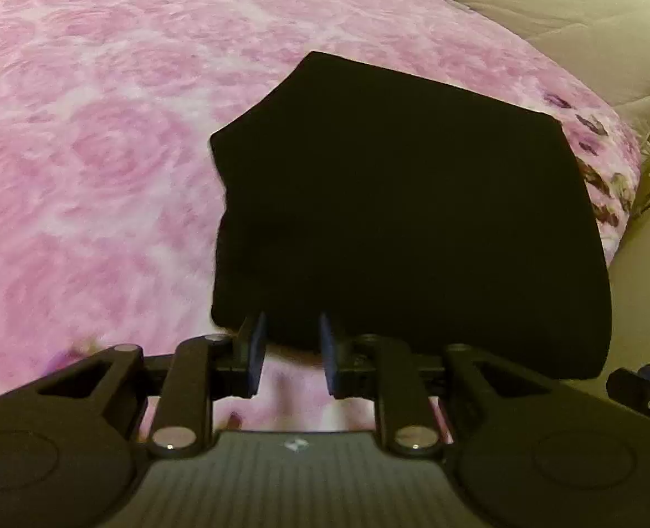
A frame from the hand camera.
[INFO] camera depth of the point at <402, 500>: 51 mm
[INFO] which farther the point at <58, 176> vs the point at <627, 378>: The point at <58, 176>
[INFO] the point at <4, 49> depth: 306 mm
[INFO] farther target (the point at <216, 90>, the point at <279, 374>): The point at <216, 90>
